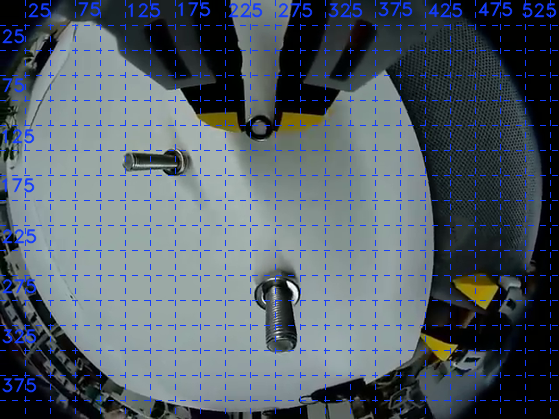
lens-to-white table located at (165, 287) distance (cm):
15
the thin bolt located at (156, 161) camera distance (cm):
9
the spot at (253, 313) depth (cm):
16
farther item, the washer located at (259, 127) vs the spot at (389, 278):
spot at (389, 278)
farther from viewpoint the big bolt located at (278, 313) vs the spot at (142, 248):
spot at (142, 248)
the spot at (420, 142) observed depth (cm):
12
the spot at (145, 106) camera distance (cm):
11
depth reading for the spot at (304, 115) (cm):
8
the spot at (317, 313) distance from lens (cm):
16
